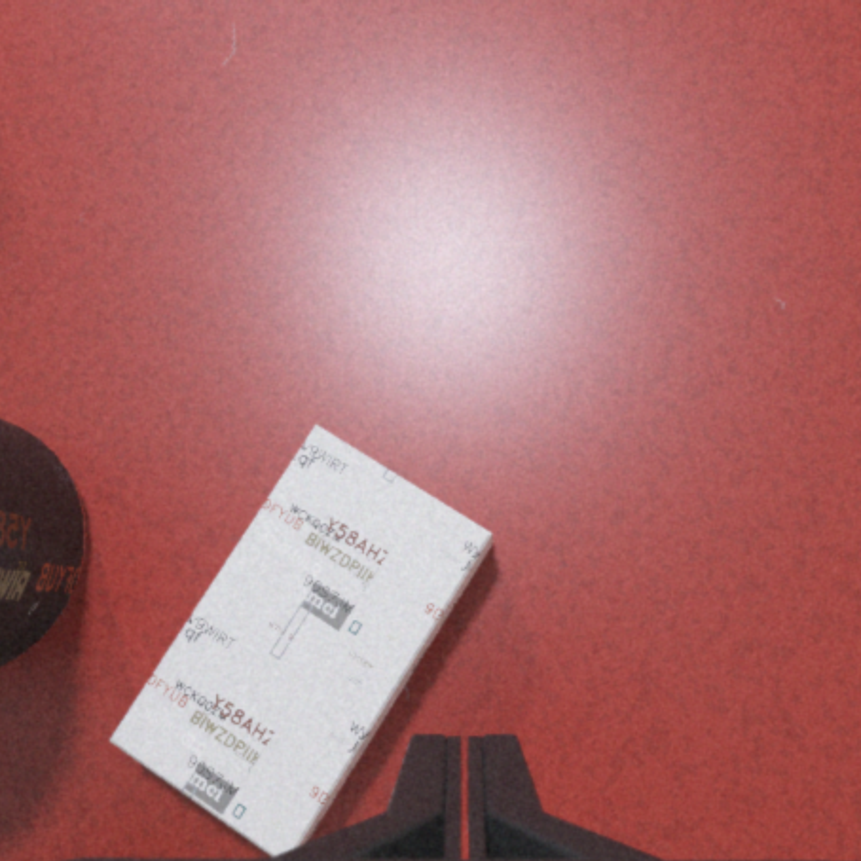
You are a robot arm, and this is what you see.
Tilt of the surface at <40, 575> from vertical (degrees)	0
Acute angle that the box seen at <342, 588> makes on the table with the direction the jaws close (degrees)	58
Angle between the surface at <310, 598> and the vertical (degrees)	90
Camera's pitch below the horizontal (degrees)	78
